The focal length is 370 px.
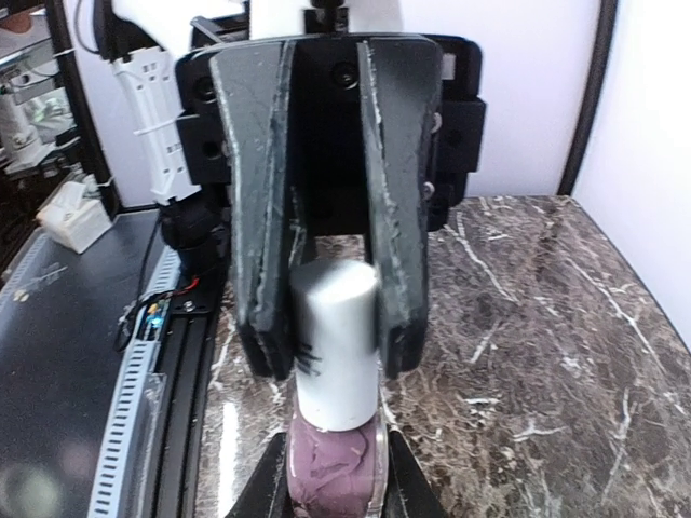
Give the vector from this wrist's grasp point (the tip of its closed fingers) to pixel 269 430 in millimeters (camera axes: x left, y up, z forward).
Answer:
(71, -132, 274)

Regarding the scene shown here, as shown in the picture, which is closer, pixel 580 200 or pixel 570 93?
pixel 570 93

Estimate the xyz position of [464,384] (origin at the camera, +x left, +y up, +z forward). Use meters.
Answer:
(-0.153, -0.147, 0.402)

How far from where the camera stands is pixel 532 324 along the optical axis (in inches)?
18.11

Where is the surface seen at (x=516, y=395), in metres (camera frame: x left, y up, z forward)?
(-0.215, -0.160, 0.383)

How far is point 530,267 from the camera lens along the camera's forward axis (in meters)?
0.54

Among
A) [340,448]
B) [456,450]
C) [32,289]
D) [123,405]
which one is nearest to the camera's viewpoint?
[340,448]

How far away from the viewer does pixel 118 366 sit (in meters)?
0.42

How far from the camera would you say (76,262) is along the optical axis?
0.58 metres

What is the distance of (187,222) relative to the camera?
456mm

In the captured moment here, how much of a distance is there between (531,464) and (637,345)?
0.27 meters

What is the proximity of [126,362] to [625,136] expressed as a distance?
930 mm

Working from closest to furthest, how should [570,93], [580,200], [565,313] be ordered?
1. [565,313]
2. [570,93]
3. [580,200]

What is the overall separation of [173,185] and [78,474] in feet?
1.21

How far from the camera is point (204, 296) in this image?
507 mm

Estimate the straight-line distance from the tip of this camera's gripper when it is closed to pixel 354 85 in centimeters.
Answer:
10.1

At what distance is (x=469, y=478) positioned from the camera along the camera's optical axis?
0.32m

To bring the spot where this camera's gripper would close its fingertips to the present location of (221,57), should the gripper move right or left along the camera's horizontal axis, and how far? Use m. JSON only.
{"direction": "left", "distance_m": 0.029}

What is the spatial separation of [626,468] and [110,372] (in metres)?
0.65

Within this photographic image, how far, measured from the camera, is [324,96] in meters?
0.10

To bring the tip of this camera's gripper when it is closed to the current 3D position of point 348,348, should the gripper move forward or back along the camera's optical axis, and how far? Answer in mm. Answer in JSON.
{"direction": "back", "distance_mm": 32}

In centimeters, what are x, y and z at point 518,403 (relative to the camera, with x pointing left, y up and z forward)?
(-21.5, -16.8, 37.5)

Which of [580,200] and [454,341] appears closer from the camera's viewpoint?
[454,341]

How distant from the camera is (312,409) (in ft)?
0.23

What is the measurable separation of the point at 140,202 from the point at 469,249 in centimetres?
65.5

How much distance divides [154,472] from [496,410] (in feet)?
1.26

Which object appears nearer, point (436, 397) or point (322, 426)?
point (322, 426)
